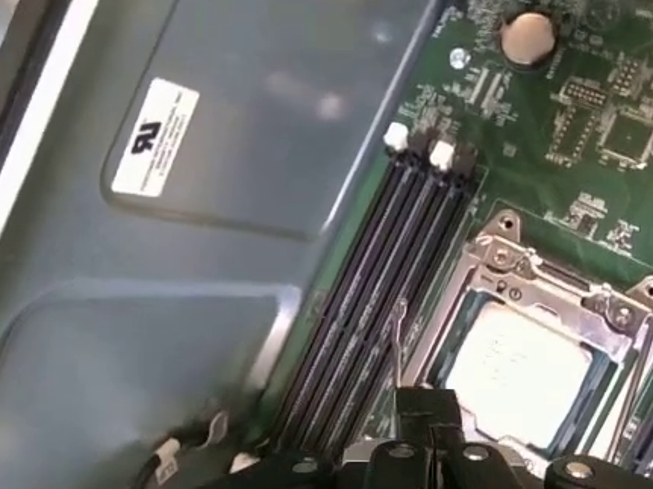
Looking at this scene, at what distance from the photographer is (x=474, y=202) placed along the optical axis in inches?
8.92

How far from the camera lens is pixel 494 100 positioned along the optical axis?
22.6 centimetres

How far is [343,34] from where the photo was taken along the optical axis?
0.648 feet

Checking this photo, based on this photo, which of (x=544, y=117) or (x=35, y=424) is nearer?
(x=35, y=424)

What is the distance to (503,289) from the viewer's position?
21.1 cm

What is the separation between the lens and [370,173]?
0.245 m

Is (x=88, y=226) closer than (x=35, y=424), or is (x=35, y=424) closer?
(x=88, y=226)

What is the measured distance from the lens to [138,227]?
0.164m

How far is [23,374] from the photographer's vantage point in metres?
0.160

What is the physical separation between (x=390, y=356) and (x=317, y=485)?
0.131 meters

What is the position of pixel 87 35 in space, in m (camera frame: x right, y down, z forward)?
(-0.045, -0.039, 0.115)

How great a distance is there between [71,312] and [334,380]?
0.117 m

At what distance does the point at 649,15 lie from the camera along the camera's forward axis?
0.202 meters

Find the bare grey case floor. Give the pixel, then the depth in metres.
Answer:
(241, 52), 0.165 metres

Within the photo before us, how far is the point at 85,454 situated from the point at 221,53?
0.131 meters

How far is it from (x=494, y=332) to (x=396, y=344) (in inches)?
1.63

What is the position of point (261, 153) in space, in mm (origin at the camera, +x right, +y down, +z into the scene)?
(-20, -29, 192)

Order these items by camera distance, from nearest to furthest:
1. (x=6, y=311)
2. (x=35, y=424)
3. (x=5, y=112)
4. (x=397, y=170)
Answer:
(x=5, y=112) → (x=6, y=311) → (x=35, y=424) → (x=397, y=170)
